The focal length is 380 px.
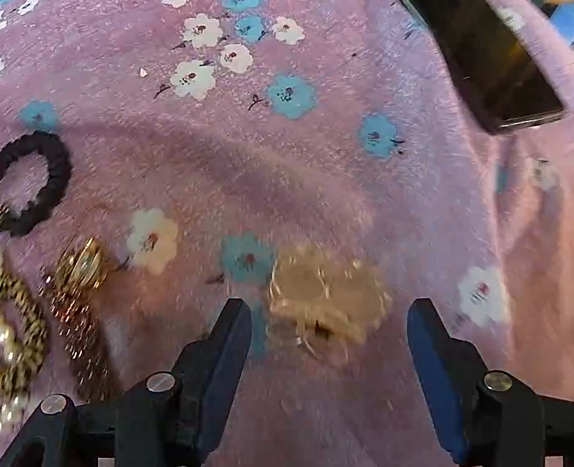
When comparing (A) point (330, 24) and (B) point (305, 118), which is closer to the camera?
(B) point (305, 118)

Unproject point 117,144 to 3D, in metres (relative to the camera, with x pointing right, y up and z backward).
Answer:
(-0.079, 0.039, -0.159)

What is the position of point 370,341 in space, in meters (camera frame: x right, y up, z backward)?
(0.031, -0.042, -0.141)

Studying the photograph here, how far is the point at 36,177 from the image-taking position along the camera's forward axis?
151 millimetres

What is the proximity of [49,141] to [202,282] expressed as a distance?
10.3 centimetres

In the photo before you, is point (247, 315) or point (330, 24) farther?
point (330, 24)

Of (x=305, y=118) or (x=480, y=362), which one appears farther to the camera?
(x=305, y=118)

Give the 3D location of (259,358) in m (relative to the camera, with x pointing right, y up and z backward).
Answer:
(-0.011, -0.047, -0.137)

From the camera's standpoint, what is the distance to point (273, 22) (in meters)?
0.190

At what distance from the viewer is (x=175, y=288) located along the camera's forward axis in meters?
0.142

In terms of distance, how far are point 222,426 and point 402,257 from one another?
10.1 centimetres

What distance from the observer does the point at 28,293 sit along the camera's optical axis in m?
0.134

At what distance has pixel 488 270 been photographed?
0.426 ft

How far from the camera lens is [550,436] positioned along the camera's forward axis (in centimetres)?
5.9

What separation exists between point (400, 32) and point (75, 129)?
18.1 cm

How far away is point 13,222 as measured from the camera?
0.141 m

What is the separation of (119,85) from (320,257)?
13.1 cm

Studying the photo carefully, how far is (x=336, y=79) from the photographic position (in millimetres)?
180

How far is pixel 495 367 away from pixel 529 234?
74 mm

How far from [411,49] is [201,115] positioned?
11.6 centimetres

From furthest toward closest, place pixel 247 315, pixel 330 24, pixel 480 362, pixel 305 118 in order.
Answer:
pixel 330 24 > pixel 305 118 > pixel 247 315 > pixel 480 362

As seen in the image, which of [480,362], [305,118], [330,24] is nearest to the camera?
[480,362]

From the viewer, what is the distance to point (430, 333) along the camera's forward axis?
94mm
